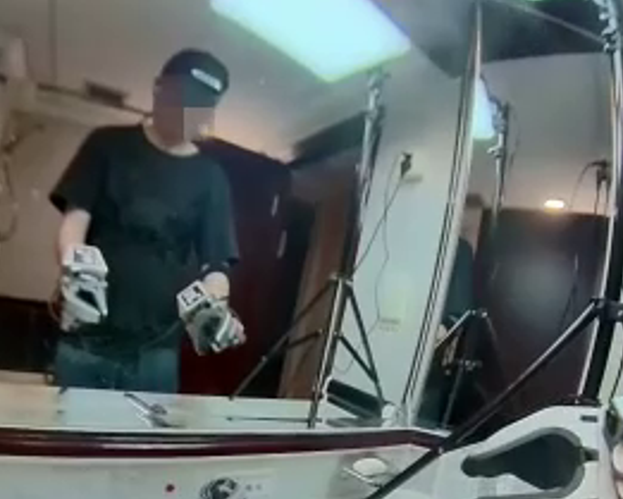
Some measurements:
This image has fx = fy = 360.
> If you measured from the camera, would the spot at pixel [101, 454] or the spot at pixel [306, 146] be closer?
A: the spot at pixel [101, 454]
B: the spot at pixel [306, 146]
A
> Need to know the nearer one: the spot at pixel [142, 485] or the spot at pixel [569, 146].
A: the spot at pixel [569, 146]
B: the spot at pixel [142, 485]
B
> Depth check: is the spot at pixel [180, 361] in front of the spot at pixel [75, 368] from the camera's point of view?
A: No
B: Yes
A
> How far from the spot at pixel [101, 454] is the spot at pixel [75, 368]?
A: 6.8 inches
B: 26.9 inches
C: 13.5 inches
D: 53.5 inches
B
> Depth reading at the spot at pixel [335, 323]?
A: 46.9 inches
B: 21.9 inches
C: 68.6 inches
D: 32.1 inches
D
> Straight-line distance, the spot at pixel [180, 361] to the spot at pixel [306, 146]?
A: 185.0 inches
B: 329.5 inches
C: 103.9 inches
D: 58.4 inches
D
